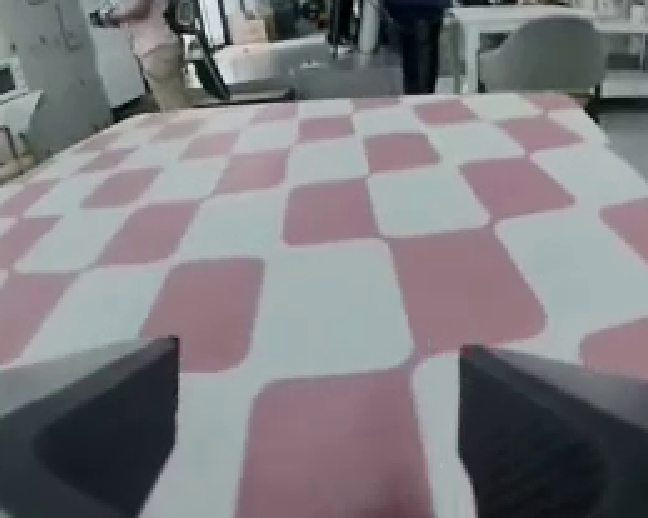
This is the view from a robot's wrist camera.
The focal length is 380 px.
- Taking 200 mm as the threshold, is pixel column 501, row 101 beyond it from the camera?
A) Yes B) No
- A
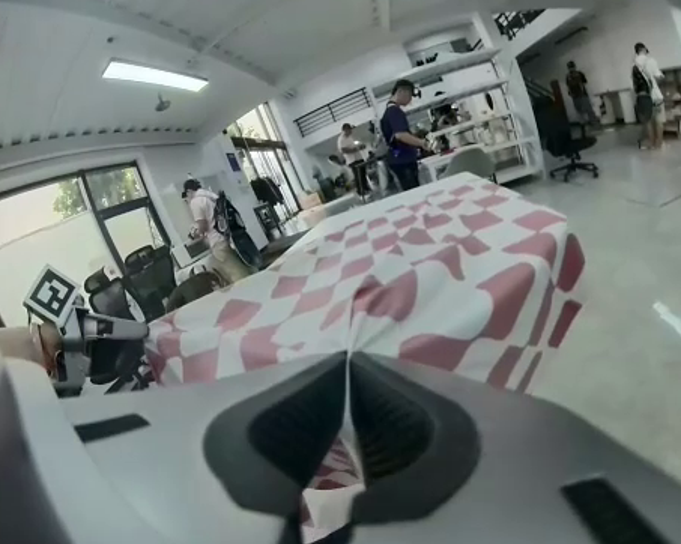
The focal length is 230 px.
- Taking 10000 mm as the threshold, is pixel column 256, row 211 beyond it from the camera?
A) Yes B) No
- B
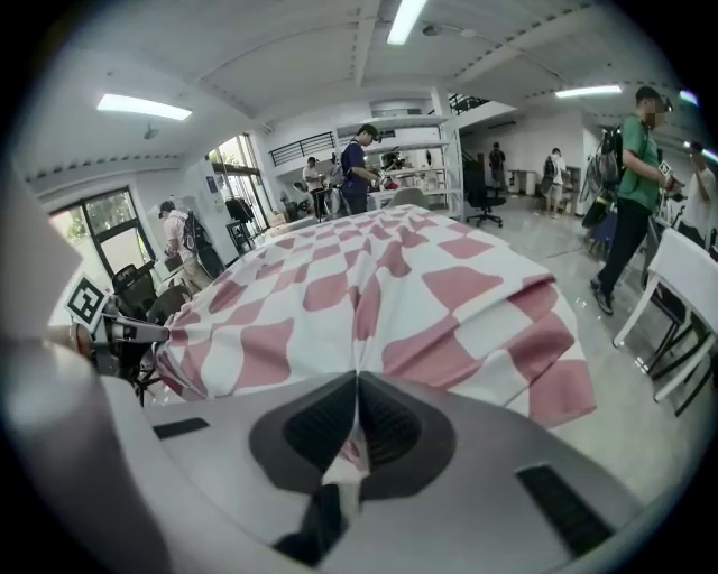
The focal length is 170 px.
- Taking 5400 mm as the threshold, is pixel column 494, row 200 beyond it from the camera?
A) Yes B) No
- B
